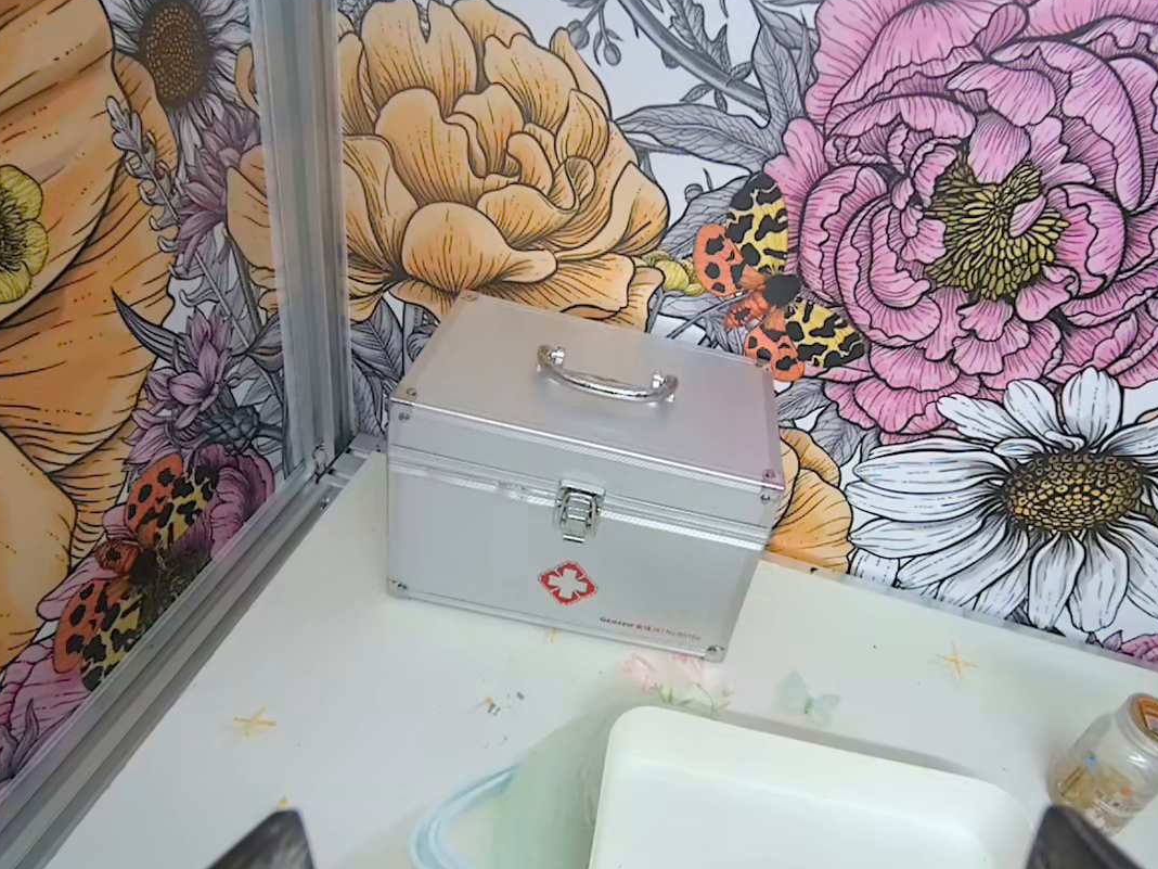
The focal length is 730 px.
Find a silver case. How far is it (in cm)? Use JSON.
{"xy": [510, 442], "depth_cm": 45.4}
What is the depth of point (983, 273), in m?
0.53
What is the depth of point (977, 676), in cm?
59.8
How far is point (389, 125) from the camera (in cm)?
53.7
